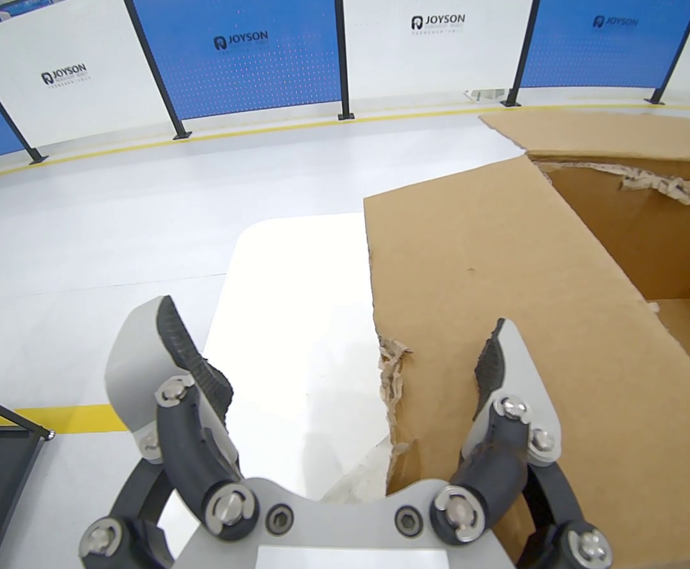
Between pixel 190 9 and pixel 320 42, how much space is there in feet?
3.079

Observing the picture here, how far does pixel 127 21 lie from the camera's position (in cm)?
214.3

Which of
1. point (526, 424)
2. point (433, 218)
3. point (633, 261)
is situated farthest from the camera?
point (633, 261)

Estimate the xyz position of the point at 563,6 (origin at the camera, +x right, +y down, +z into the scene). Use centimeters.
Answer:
(167.6, -214.7, 229.8)

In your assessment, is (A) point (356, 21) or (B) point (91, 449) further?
(A) point (356, 21)

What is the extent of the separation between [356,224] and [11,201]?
310.7 cm

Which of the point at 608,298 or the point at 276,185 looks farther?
the point at 276,185

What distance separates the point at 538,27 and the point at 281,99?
213.0 centimetres

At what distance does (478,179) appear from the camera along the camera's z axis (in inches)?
7.51

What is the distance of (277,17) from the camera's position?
7.389 ft

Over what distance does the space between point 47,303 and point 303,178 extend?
1.540 m

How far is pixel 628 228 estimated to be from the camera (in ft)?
0.810

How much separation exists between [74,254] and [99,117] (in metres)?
1.671

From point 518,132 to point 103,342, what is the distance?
1.531m

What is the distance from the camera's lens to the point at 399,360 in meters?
0.116

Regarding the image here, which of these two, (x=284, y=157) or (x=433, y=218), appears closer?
(x=433, y=218)

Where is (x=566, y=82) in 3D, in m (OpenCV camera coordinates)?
(1.965, -1.800, 2.707)

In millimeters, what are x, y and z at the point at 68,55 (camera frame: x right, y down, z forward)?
(-2112, -1763, 2227)

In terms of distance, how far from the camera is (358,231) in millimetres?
430

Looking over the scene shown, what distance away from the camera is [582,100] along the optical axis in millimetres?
2797

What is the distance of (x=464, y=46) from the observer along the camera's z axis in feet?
8.169

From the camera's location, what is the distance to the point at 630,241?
25.5 centimetres

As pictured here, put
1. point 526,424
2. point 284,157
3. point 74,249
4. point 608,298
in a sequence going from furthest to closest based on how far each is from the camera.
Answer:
point 284,157
point 74,249
point 608,298
point 526,424
